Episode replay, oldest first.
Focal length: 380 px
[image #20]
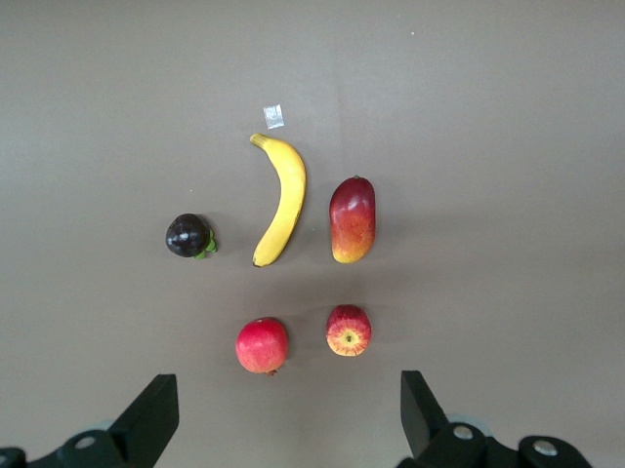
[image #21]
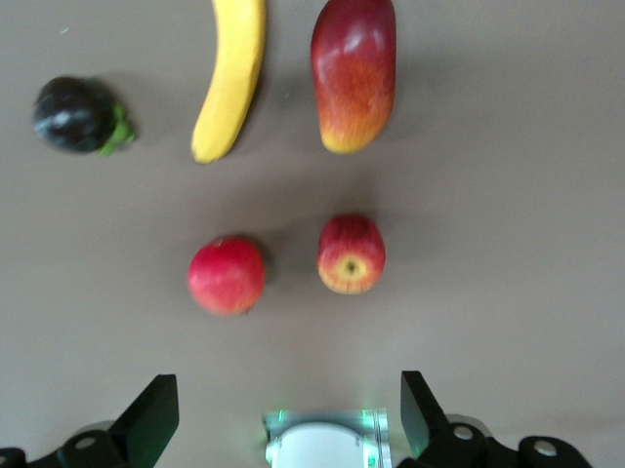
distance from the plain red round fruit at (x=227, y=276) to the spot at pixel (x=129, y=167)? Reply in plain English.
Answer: As the crow flies, the plain red round fruit at (x=227, y=276) to the spot at pixel (x=129, y=167) is 146 mm.
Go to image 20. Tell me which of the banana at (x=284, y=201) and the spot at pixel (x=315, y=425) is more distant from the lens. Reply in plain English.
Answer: Depth comparison of the banana at (x=284, y=201) and the spot at pixel (x=315, y=425): the farther is the spot at pixel (x=315, y=425).
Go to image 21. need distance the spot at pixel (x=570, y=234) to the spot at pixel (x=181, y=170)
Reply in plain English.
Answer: The vector from the spot at pixel (x=570, y=234) to the spot at pixel (x=181, y=170) has a length of 402 mm.
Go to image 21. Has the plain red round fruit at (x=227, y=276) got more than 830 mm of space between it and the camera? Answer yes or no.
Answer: no
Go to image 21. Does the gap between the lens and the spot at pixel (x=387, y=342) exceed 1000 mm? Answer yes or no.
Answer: no
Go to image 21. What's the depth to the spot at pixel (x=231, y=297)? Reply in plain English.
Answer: Looking through the camera, the spot at pixel (x=231, y=297) is about 380 mm away.
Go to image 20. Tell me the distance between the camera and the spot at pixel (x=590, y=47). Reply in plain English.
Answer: The spot at pixel (x=590, y=47) sits 489 mm from the camera.
